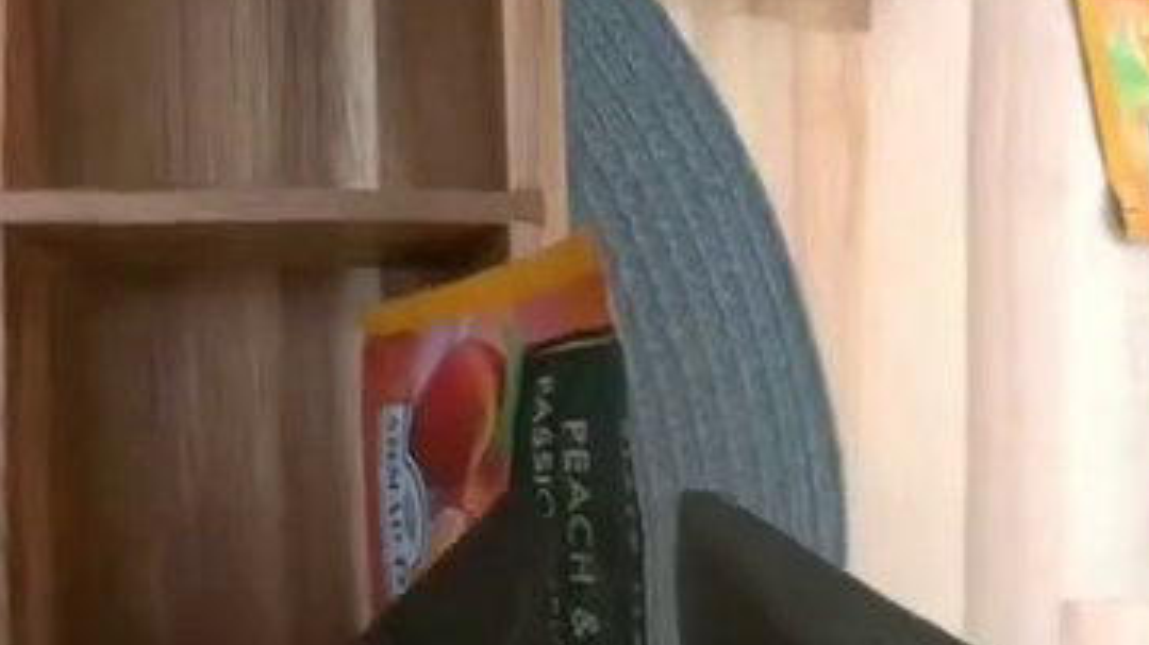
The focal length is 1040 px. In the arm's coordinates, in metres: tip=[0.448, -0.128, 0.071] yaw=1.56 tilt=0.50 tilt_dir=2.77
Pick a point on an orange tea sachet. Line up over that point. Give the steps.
Orange tea sachet: at (505, 496)
Spot straight below the gripper: (624, 533)
Error right in the image ≈ -0.013 m
Error up in the image ≈ 0.004 m
Image right, in the arm's axes = (cos(yaw), sin(yaw)) = (cos(1.56), sin(1.56)) = (0.011, 1.000)
Image up, in the arm's axes = (-sin(yaw), cos(yaw)) = (-1.000, 0.011)
Move = error right · image right + error up · image up = -0.013 · (0.011, 1.000) + 0.004 · (-1.000, 0.011) = (-0.004, -0.013) m
Target = tip + move = (0.448, -0.128) + (-0.004, -0.013) = (0.444, -0.141) m
Distance to move = √((-0.004)² + (-0.013)²) = 0.014 m
Already lined up (within 0.02 m)? 0.014 < 0.02, so yes
